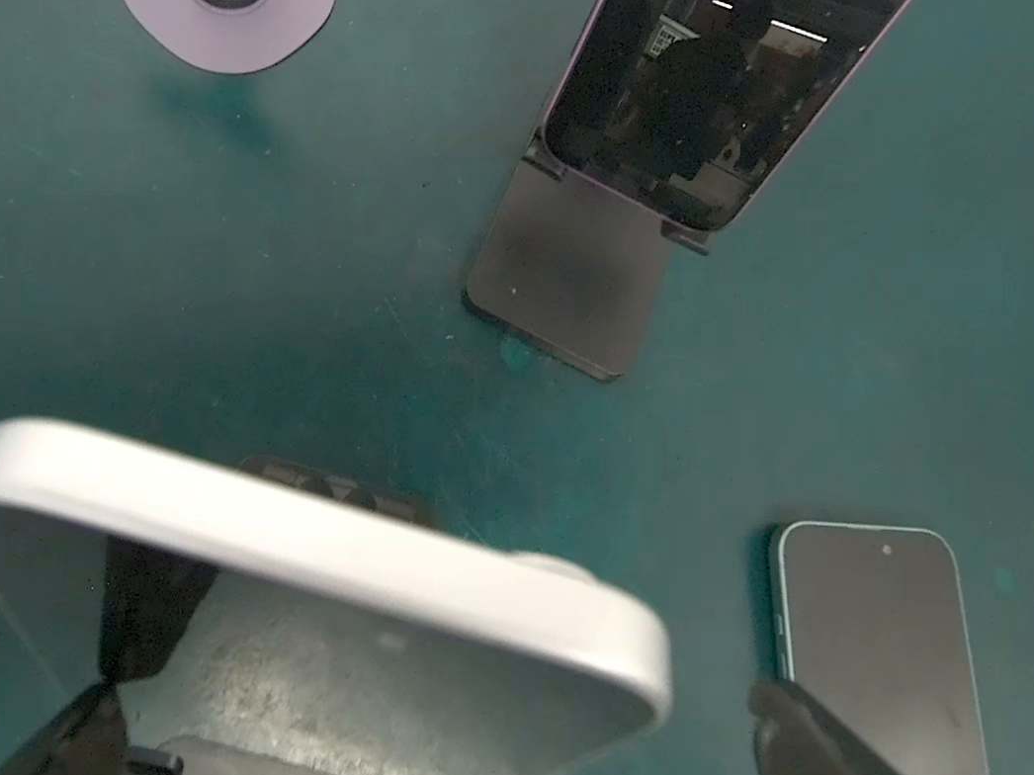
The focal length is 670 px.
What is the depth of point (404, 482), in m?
0.235
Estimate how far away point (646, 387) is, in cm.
26.0
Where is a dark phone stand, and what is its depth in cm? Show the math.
Position in the image: (576, 249)
Endpoints: (494, 215), (653, 311)
Size in pixels = sqrt((653 - 494)^2 + (311 - 215)^2) = 186 px
Actual size: about 7.2 cm
Depth = focal length * actual size / size in pixels = 670 * 7.2 / 186 = 25.9 cm
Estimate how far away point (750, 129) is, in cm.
20.1
